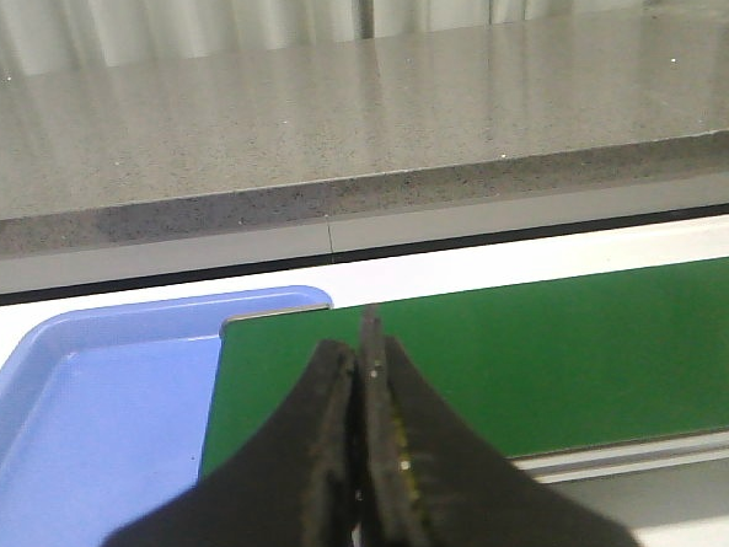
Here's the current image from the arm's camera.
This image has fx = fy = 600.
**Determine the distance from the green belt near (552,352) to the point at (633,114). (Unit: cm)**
40.1

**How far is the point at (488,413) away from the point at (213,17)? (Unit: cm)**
98.3

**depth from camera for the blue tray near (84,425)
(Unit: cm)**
45.6

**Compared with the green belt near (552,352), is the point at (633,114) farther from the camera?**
yes

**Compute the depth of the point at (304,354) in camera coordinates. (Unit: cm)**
40.3

